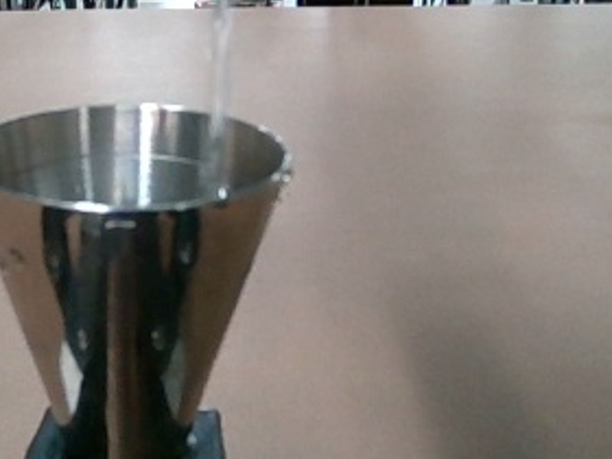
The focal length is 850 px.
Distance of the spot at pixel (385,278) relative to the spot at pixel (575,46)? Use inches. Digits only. 24.3
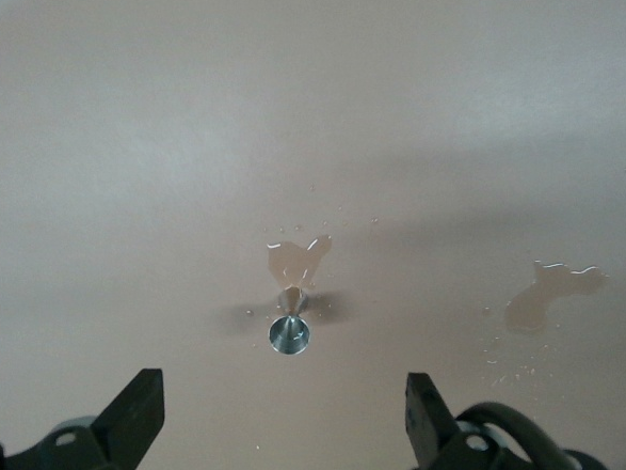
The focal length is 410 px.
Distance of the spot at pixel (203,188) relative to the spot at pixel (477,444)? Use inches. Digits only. 20.0
